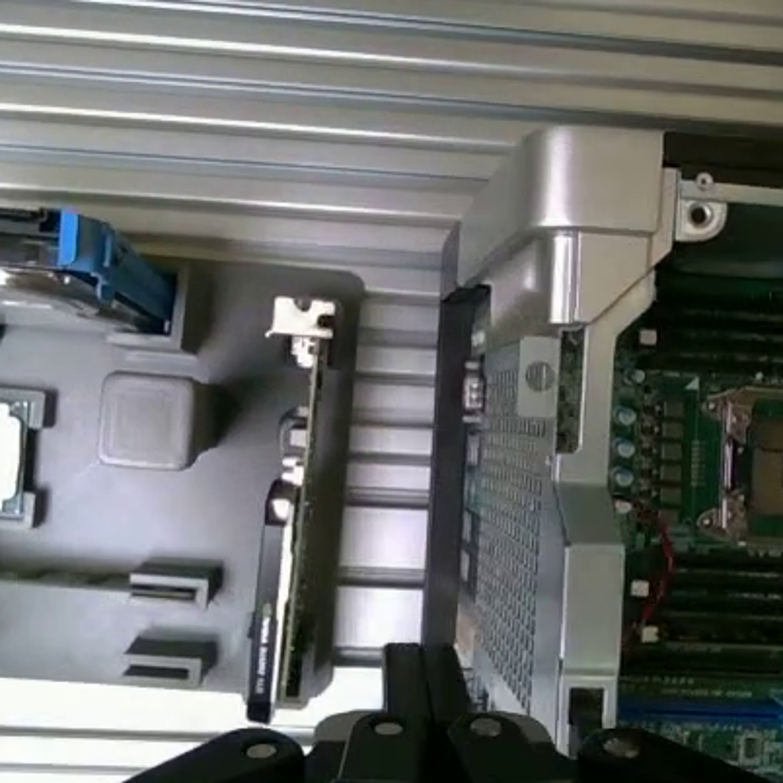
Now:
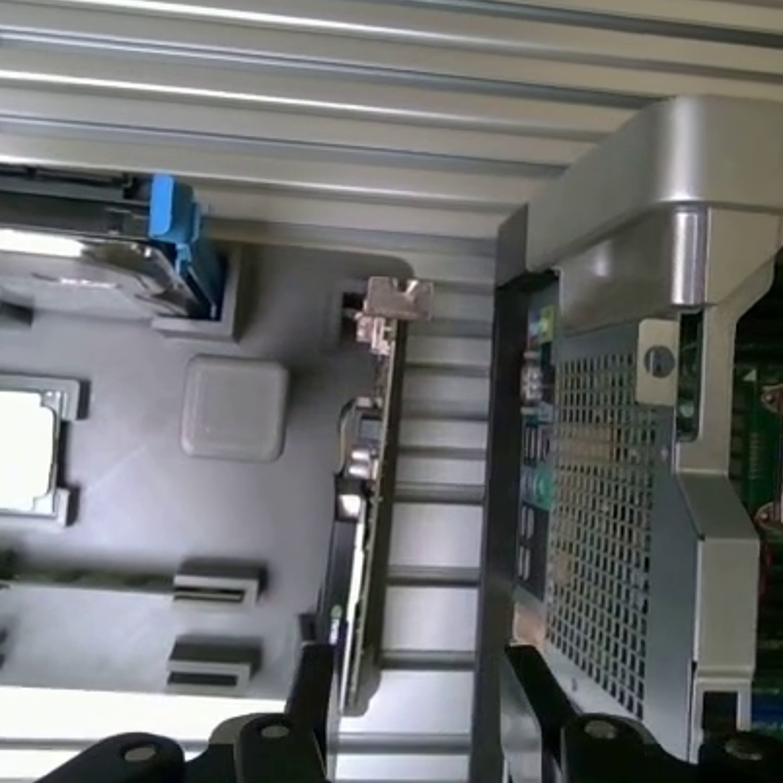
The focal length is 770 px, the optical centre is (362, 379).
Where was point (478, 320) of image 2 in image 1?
[425, 331]
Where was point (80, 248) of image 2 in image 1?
[4, 276]
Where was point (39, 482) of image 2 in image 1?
[8, 485]
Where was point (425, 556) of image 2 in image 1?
[375, 557]
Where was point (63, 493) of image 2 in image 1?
[30, 496]
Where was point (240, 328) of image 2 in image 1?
[195, 341]
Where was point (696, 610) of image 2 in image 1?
[563, 612]
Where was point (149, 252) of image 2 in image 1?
[67, 279]
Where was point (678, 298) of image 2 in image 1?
[556, 318]
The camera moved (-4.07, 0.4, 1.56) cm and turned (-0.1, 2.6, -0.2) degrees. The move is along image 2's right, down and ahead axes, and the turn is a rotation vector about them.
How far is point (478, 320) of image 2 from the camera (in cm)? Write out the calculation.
Match in image 1: (425, 331)
Lens distortion: small
Without the rotation = (425, 331) rotated by (0.1, -2.6, 0.2) degrees = (390, 330)
Disparity in x = 390 - 478 = -88 px
Pixels from centre = 390 - 362 = 28 px
Depth = (focal length * move right - pixels from centre * move ahead) / disparity = (770 * (-4.07) - 28 * 1.56) / (-88) = (-3133.9 - 43.68) / (-88) = -3177.58 / (-88) = 36.1 cm
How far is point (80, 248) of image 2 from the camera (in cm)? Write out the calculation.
Match in image 1: (4, 276)
Lens distortion: small
Without the rotation = (4, 276) rotated by (0.1, -2.6, 0.2) degrees = (-39, 271)
Disparity in x = -39 - 80 = -119 px
Pixels from centre = -39 - 362 = -401 px
Depth = (focal length * move right - pixels from centre * move ahead) / disparity = (770 * (-4.07) - (-401) * 1.56) / (-119) = (-3133.9 - (-625.56)) / (-119) = -2508.34 / (-119) = 21.1 cm
